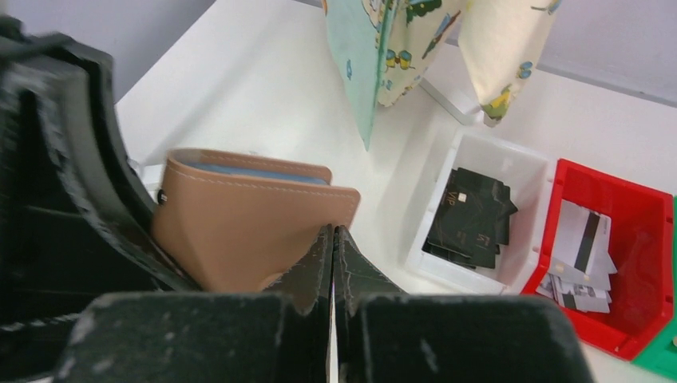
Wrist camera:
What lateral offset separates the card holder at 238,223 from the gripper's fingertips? Left 3.5 cm
